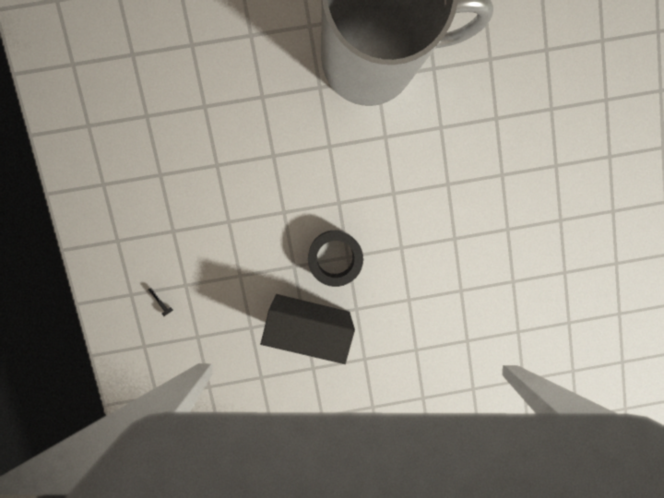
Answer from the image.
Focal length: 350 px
(1) What is the distance between the camera and the box located at <308, 329> (centimetres)?
Solution: 27.3 cm
(2) What is the distance between the camera and the spot at pixel <441, 45> (centimetres)?
Solution: 27.4 cm
(3) What is the distance between the camera and the bolt located at <160, 303> (centimetres)?
Solution: 30.9 cm
(4) What is the distance between the camera and the spot at pixel <228, 148> (centimetres)?
Solution: 30.1 cm
(5) What is the distance between the camera and the spot at pixel <632, 247> (centimetres)?
Solution: 32.5 cm
(6) What is the distance between the camera and the mug located at <388, 41> (centimetres)?
Solution: 29.1 cm
(7) Distance of the spot at pixel <242, 301> from the lens (centimetres)?
Solution: 31.8 cm
